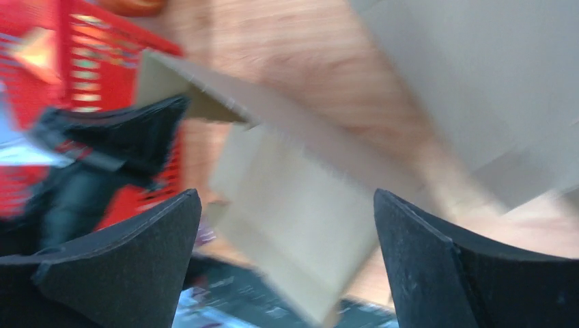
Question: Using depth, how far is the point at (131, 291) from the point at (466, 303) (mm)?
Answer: Looks like 91 millimeters.

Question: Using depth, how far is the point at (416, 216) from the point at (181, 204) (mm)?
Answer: Looks like 93 millimeters.

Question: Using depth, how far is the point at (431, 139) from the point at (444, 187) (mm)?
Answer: Looks like 65 millimeters.

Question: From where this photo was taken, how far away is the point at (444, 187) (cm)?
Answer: Somewhere near 38.3 centimeters.

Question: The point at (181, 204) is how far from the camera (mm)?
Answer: 125 millimeters from the camera.

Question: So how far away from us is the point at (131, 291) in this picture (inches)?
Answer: Close to 3.4 inches.

